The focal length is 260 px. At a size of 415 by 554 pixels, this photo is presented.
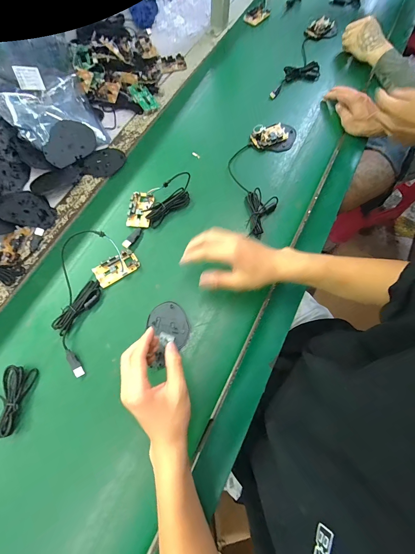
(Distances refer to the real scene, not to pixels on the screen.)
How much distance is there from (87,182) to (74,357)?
36.0 centimetres

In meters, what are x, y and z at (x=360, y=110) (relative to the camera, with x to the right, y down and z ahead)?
(0.356, -0.388, 0.610)

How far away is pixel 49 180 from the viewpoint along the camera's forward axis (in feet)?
1.826

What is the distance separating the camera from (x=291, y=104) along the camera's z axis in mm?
677

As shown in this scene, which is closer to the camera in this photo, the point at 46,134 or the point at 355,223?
the point at 46,134

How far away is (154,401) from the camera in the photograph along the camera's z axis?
12.01 inches

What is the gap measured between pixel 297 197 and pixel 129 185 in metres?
0.365

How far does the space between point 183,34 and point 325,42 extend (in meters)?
0.435

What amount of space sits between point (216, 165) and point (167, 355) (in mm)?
430

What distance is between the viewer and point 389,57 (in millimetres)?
682

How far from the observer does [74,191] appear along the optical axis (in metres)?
0.551

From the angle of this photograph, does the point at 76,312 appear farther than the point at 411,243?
No

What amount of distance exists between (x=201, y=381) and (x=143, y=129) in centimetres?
57.2

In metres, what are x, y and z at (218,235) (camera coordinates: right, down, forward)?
(0.017, -0.064, 0.407)

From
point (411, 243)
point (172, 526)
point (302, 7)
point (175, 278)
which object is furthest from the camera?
point (411, 243)

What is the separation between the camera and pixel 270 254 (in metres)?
0.412

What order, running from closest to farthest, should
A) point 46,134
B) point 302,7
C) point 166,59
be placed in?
point 46,134
point 166,59
point 302,7

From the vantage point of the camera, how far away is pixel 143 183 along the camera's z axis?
0.568 m

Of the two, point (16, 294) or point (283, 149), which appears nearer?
point (16, 294)

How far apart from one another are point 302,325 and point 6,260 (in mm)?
608

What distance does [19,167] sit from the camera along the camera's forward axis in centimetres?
56.2

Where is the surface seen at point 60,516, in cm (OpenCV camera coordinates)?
(-31.2, 50.8, 55.8)

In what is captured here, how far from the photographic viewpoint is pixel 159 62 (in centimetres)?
71.3
